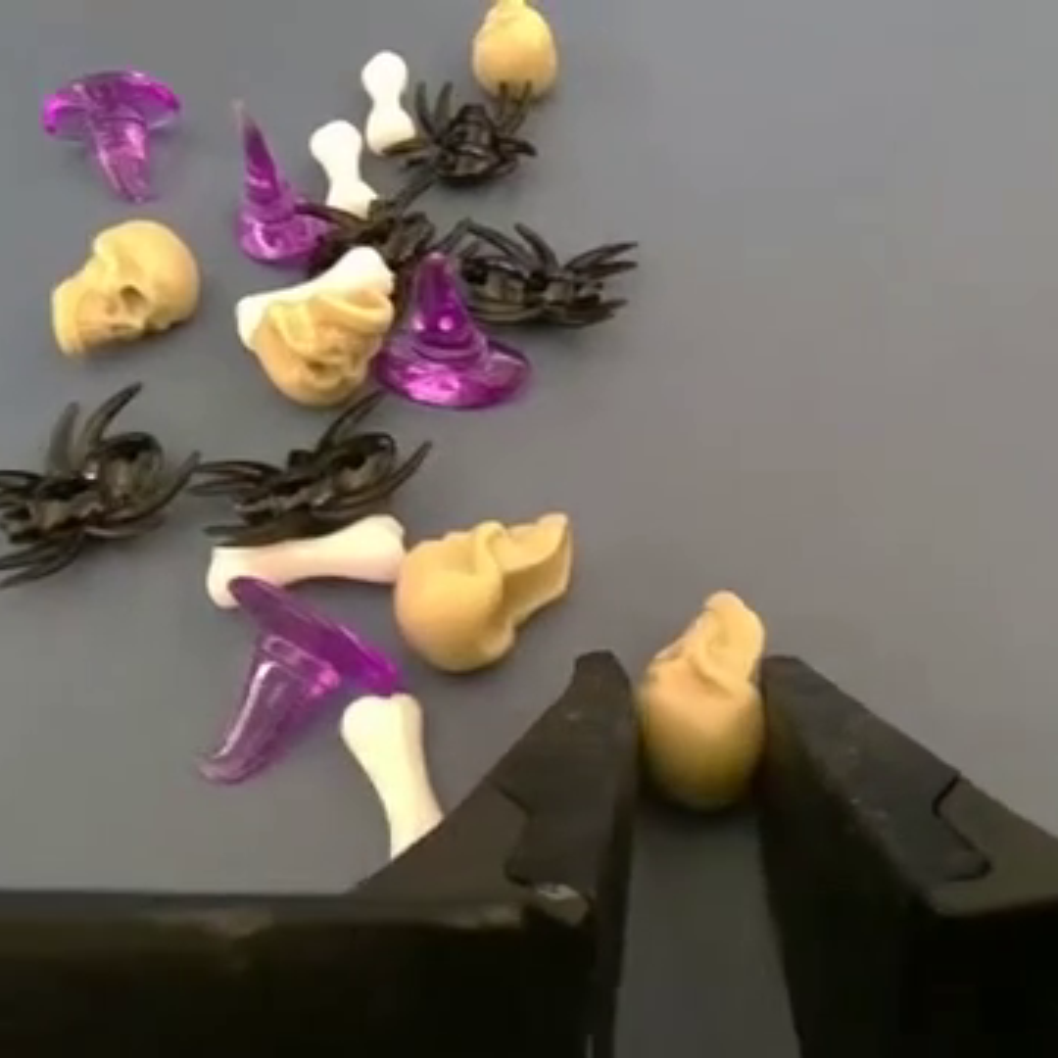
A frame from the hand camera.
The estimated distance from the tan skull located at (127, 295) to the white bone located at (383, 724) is 82 millimeters.
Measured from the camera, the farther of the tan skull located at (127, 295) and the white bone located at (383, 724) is the tan skull.
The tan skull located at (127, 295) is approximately 21 millimeters in width.
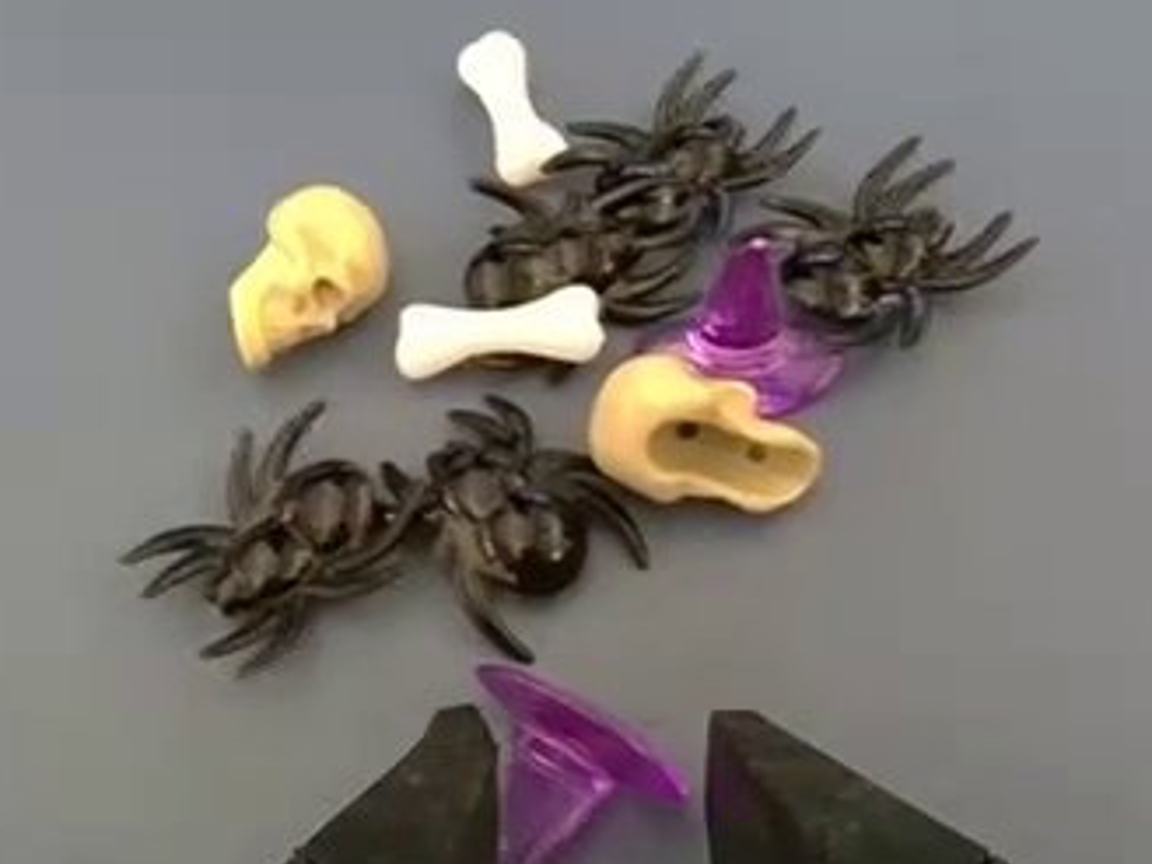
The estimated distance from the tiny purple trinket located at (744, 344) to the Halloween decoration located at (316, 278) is 50 millimeters.
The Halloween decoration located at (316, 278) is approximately 21 millimeters in width.
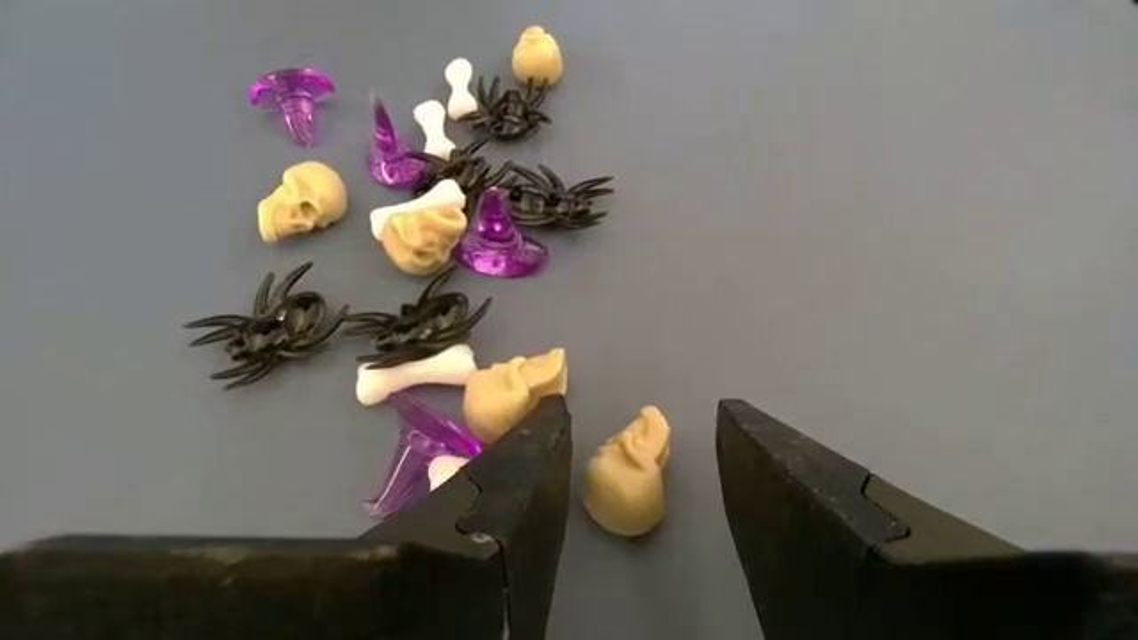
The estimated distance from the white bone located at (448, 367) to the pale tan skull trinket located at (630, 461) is 42 millimeters.
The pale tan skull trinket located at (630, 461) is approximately 14 millimeters in width.
